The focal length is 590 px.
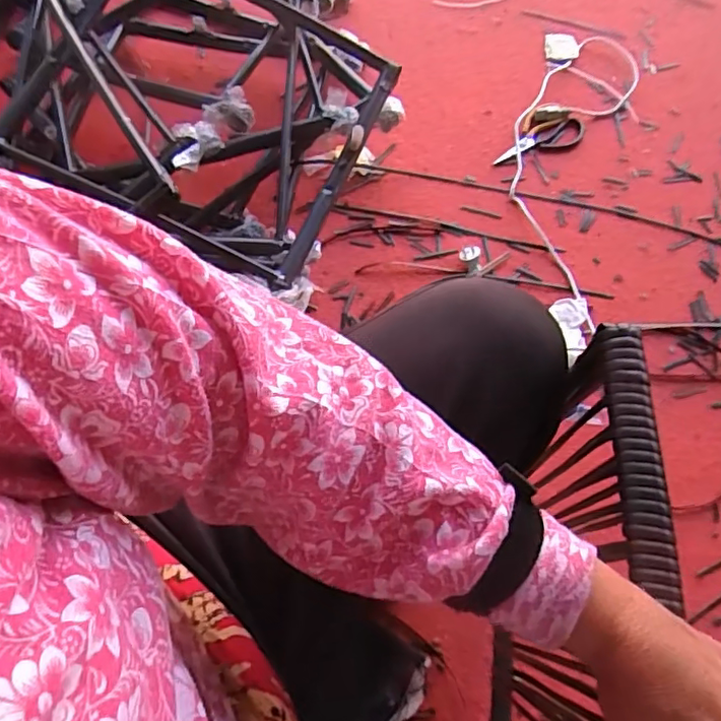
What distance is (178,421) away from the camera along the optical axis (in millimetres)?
238

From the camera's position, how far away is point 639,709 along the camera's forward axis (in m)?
0.283

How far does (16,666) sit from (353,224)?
90.5cm

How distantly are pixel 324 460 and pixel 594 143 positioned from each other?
104.8cm

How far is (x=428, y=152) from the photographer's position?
107.0 cm

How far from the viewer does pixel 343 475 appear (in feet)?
0.886

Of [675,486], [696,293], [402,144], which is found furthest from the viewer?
[402,144]

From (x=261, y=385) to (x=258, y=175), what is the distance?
0.809 meters

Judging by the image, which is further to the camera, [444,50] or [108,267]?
[444,50]

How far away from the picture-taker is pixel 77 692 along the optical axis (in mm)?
182

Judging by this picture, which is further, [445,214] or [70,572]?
[445,214]

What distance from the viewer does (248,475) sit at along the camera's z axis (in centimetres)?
27.4

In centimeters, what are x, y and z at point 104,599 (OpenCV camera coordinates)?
(-8.9, 8.3, 20.5)

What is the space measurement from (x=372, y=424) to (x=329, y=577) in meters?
0.088

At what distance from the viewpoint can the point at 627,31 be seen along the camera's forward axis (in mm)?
1211

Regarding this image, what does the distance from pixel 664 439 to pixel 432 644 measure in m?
0.454

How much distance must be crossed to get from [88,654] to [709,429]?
94.0 centimetres

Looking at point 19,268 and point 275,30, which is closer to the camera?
point 19,268

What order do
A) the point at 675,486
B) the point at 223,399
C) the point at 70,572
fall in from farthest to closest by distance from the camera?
the point at 675,486 → the point at 223,399 → the point at 70,572

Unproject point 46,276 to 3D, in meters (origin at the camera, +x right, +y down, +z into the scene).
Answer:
(-0.100, -0.027, 0.186)

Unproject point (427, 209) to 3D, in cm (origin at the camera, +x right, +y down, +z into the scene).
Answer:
(11.7, -26.4, 103.1)

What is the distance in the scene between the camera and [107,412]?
0.683 feet

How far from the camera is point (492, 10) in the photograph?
1246mm
